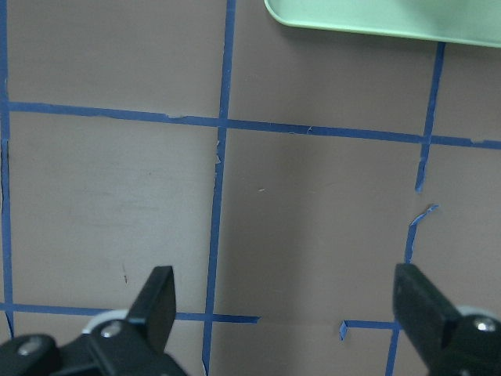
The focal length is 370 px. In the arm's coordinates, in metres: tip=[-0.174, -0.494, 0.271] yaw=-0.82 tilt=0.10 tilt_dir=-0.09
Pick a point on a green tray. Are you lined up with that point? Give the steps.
Green tray: at (458, 21)
Spot straight below the gripper: (254, 188)
Error right in the picture: about 0.231 m
Error up in the picture: about 0.184 m
Picture right, in the arm's axes = (cos(yaw), sin(yaw)) = (cos(-0.82), sin(-0.82)) = (0.682, -0.731)
Picture up, in the arm's axes = (-sin(yaw), cos(yaw)) = (0.731, 0.682)
Move = error right * picture right + error up * picture up = 0.231 * (0.682, -0.731) + 0.184 * (0.731, 0.682) = (0.292, -0.043) m
New position = tip + move = (-0.174, -0.494) + (0.292, -0.043) = (0.118, -0.537) m
Distance to move = sqrt(0.292^2 + (-0.043)^2) = 0.295 m
Lined up (within 0.02 m)? 0.295 >= 0.02, so no
